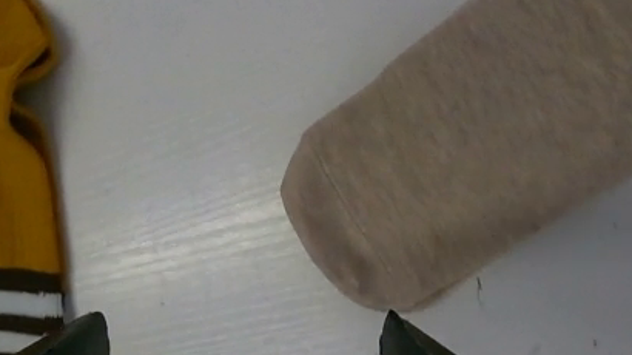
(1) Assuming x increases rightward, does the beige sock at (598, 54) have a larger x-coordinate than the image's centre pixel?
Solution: yes
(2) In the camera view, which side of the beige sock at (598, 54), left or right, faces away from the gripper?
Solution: right
